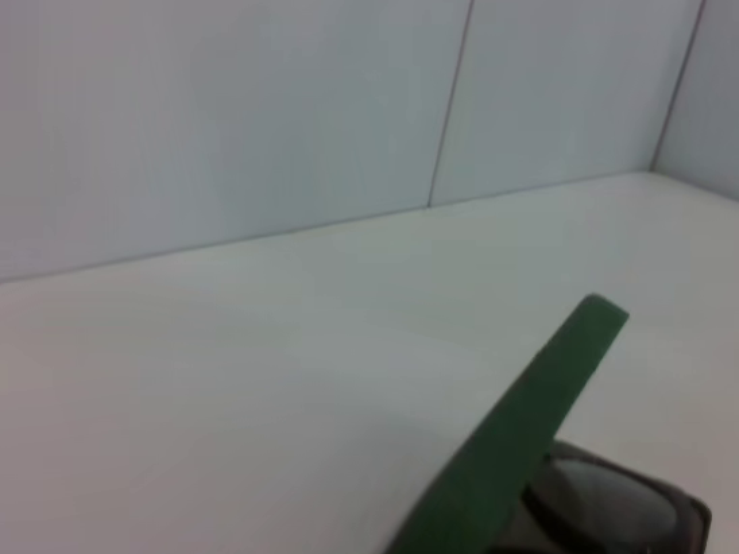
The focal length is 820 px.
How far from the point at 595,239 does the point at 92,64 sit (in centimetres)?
39.8

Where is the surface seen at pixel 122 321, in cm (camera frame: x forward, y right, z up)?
(38.0, -11.3, -2.0)

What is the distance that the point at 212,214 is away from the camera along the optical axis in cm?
46.1

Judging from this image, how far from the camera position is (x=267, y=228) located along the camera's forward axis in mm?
499

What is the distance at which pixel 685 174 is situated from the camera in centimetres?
86.8

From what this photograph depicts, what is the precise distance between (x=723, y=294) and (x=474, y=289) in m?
0.197

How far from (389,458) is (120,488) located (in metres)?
0.099

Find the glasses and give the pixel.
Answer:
[604,506]

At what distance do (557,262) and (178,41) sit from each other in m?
0.296

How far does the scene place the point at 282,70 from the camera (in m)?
0.454

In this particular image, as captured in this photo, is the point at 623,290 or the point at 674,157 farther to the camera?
the point at 674,157

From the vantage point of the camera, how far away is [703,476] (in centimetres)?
34.9

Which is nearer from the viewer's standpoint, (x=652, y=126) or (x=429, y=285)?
(x=429, y=285)

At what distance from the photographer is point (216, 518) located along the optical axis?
0.272 metres

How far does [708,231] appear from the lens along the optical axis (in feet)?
2.333

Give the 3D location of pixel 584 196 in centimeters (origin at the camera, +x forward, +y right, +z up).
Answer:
(74.1, 19.4, 7.3)

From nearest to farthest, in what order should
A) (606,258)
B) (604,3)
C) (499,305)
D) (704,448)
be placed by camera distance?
1. (704,448)
2. (499,305)
3. (606,258)
4. (604,3)

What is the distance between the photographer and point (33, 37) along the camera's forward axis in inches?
13.72
